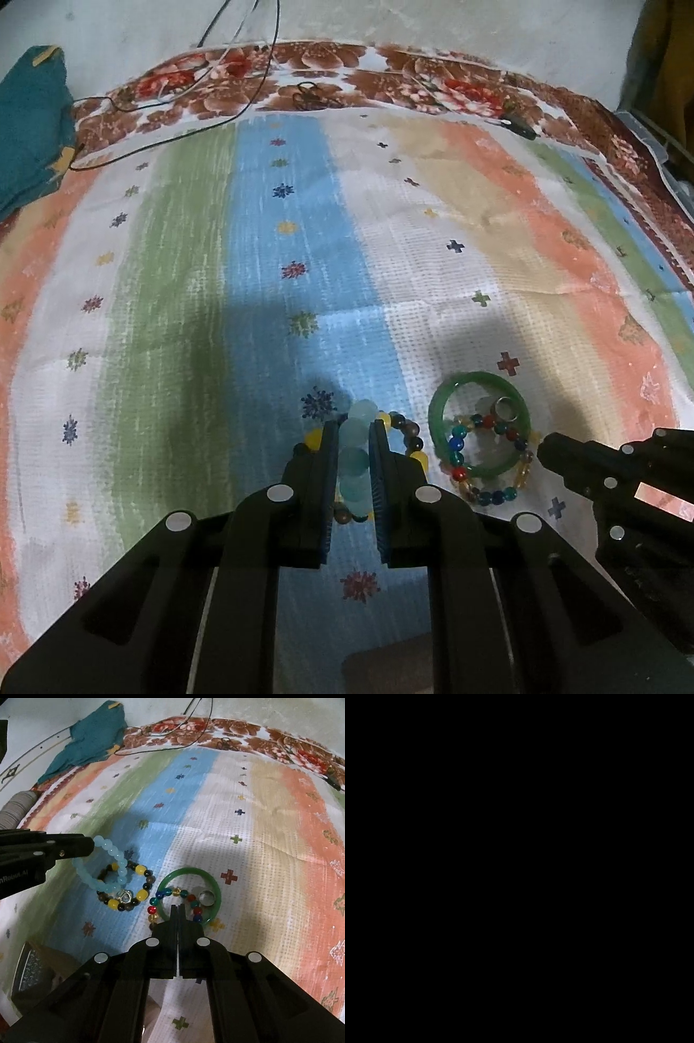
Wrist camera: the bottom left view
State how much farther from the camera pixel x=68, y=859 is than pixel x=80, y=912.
Approx. 0.048 metres
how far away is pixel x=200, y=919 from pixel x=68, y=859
Approx. 0.229 metres
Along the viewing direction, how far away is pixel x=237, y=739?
Approx. 0.446 metres
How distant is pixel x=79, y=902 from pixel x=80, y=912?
Approx. 0.015 metres
